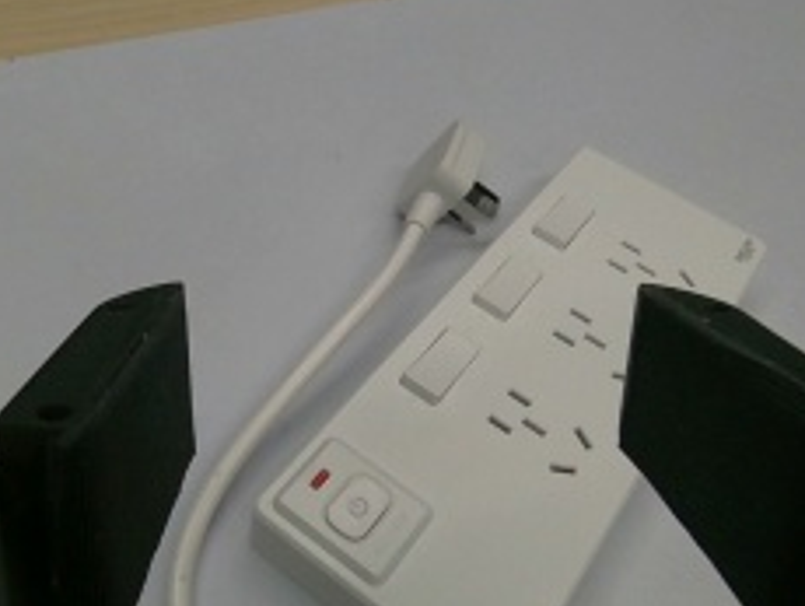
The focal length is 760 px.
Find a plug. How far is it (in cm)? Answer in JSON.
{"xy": [446, 194], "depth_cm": 29.8}
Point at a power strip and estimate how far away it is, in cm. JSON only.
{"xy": [439, 509], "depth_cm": 22.1}
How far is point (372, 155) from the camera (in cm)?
34.2
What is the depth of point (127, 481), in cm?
8.1
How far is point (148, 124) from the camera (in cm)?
33.8
